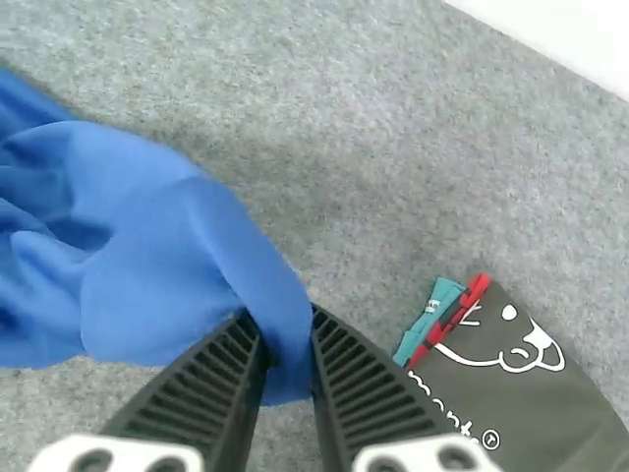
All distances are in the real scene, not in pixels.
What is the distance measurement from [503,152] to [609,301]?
0.539 feet

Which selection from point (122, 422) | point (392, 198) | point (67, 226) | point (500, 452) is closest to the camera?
point (122, 422)

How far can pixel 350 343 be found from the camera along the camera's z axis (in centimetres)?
11.3

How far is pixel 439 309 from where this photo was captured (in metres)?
0.323

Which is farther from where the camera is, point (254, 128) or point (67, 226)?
point (254, 128)

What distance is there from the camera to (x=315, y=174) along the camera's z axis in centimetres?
32.4

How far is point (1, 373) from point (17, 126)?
143 mm

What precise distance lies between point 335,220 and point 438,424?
0.247 meters

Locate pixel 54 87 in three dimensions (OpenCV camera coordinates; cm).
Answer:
(-17.0, -9.4, 28.0)

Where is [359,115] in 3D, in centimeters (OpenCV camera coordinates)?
(2.7, -9.3, 33.8)

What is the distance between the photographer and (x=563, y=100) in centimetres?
39.7

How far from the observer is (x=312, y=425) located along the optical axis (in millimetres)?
308

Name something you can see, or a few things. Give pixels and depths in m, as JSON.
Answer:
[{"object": "dark shirt", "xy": [559, 433], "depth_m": 0.290}]

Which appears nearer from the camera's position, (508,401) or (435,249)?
(508,401)

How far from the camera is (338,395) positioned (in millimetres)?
95

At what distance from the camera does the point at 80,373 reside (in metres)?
0.272

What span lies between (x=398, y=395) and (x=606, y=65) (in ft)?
1.398

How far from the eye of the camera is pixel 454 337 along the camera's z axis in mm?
288
